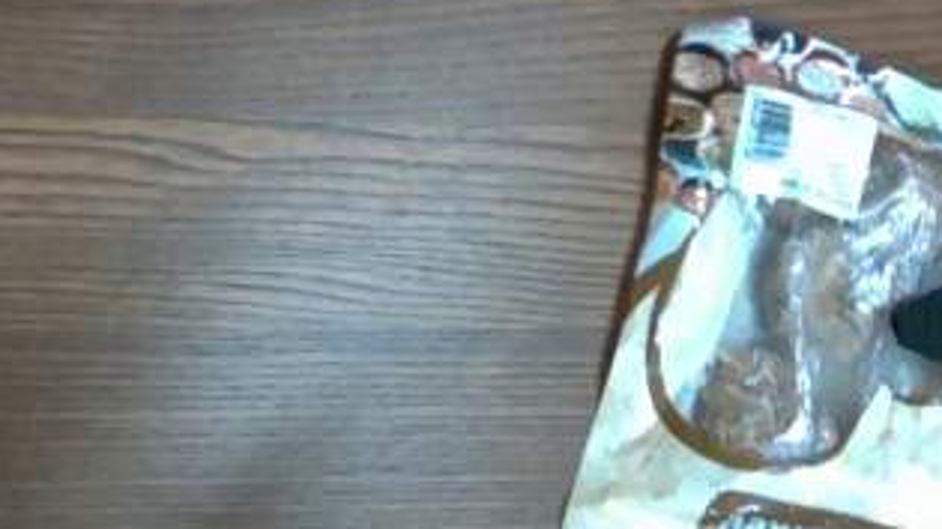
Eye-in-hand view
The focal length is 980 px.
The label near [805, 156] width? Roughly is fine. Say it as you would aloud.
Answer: fifty-one millimetres
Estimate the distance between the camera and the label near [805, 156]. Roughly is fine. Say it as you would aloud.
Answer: three hundred fifty-four millimetres
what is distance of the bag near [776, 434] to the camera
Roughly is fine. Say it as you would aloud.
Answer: three hundred forty-six millimetres
